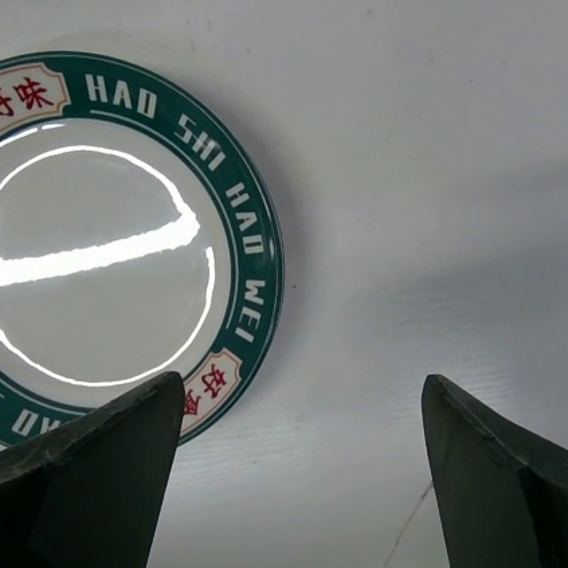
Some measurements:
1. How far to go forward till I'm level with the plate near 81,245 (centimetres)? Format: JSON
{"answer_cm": 12.8}
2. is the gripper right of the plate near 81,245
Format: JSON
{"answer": true}
